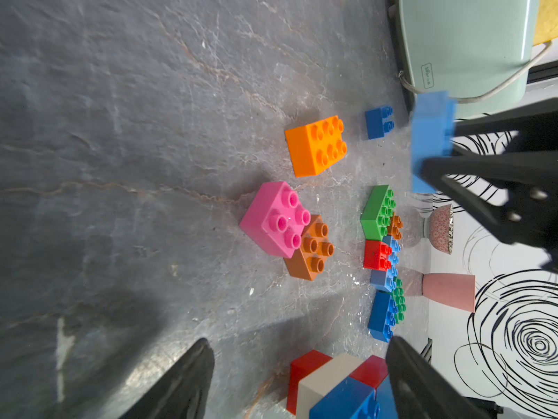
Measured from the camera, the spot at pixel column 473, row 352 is 591 mm away.
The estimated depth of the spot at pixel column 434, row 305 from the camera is 667 mm.
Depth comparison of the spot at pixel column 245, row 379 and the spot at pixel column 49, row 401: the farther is the spot at pixel column 245, row 379.
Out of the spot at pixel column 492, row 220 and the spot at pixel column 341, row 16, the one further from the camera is the spot at pixel column 341, row 16.
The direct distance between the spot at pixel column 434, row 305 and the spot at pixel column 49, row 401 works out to 829 mm.
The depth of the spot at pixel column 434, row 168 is 158 mm.
